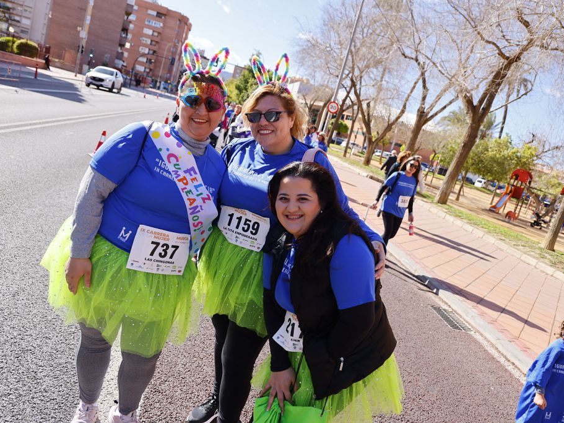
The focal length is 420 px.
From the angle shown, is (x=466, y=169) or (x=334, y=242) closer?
(x=334, y=242)

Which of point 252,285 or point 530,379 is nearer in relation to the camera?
point 252,285

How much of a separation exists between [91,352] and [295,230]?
120cm

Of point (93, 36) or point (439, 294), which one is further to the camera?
point (93, 36)

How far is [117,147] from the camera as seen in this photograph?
186 centimetres

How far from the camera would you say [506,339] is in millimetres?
5287

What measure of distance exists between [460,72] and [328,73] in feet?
58.3

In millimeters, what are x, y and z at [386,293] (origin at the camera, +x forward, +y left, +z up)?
(5946, -1492, -1166)

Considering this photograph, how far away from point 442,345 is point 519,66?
42.7ft

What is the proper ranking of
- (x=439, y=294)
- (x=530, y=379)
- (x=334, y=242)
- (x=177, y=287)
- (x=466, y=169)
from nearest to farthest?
(x=334, y=242) < (x=177, y=287) < (x=530, y=379) < (x=439, y=294) < (x=466, y=169)

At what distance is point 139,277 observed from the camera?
1.98 m

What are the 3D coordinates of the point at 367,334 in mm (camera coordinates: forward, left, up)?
(1792, -367, -527)

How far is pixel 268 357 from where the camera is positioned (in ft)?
7.06

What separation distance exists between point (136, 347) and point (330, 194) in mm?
1188

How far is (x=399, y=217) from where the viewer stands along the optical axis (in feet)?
23.1

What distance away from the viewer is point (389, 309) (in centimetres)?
536

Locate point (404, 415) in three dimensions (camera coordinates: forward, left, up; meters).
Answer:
(3.17, -0.93, -1.55)

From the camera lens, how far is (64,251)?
206 cm

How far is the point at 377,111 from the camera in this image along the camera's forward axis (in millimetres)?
39480

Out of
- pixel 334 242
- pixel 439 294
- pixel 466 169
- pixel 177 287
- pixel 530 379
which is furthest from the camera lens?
pixel 466 169

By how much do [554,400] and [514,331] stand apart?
9.56 ft

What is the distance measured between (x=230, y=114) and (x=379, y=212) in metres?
11.8

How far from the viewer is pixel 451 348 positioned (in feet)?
15.5
